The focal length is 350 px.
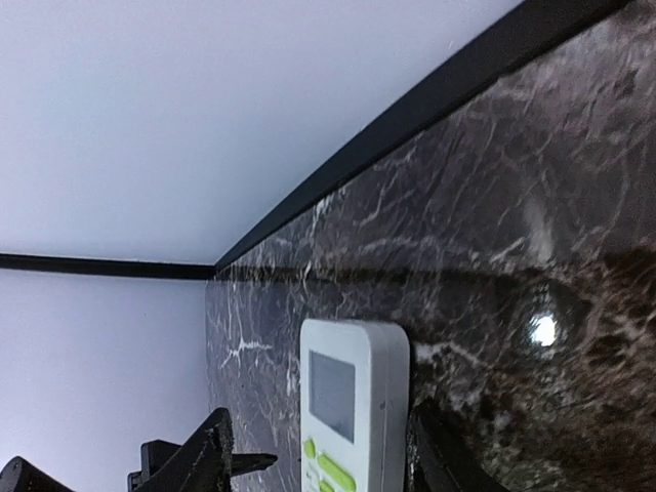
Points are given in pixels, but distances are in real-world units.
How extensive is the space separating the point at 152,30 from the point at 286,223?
0.516ft

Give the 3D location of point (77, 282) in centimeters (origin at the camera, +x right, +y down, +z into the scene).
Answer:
(-49.2, 7.2, 59.9)

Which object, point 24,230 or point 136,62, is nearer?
point 136,62

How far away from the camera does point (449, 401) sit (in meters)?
0.09

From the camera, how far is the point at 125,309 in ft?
2.07

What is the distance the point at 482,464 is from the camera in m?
0.07

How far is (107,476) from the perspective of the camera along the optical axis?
1.743 ft

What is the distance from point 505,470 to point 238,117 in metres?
0.17

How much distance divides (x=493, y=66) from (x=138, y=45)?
118mm

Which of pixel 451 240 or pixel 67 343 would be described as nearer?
pixel 451 240

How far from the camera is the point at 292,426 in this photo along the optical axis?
0.19 metres

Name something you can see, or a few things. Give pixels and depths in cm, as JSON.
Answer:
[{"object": "table", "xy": [451, 195], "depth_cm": 9.1}, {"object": "remote control", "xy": [355, 411], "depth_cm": 9.7}]

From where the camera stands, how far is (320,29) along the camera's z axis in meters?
0.10

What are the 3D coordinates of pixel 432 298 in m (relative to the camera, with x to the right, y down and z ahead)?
(0.032, 0.015, 0.096)

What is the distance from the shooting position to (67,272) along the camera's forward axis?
58.2cm

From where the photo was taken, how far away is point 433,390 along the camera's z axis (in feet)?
0.30

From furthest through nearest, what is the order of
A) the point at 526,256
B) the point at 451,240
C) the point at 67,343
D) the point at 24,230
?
1. the point at 67,343
2. the point at 24,230
3. the point at 451,240
4. the point at 526,256

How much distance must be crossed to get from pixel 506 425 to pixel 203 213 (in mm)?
310
